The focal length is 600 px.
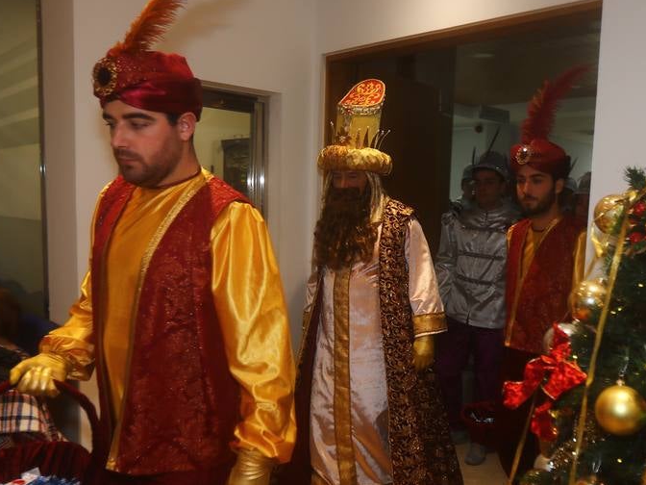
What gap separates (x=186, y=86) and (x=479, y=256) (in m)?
2.28

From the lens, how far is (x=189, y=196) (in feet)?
5.06

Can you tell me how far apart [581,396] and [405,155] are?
8.62 ft

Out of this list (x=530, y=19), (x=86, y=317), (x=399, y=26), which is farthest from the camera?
(x=399, y=26)

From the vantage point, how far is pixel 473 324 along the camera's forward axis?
3.34m

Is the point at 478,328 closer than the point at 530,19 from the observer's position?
No

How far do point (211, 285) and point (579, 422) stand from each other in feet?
2.88

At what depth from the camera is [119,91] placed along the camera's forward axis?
148cm

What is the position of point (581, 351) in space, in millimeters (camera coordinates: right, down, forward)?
(530, 224, 1171)

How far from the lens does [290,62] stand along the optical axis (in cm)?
361

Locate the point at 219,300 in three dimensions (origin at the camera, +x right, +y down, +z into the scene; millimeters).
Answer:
(-240, 143, 1445)

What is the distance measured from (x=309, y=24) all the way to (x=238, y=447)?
2.93 metres

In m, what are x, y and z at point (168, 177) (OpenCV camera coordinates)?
(-0.38, -0.16, 1.57)

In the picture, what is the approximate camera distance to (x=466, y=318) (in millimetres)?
3367

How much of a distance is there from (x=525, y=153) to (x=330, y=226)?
0.97 metres

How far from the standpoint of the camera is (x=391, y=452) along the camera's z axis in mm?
2468

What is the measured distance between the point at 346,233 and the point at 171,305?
129 cm

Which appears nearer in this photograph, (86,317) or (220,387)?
(220,387)

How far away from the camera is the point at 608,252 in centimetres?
126

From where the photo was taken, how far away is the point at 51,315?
3121 mm

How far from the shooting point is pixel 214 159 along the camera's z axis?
12.0ft

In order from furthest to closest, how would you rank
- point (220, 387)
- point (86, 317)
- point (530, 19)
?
point (530, 19), point (86, 317), point (220, 387)
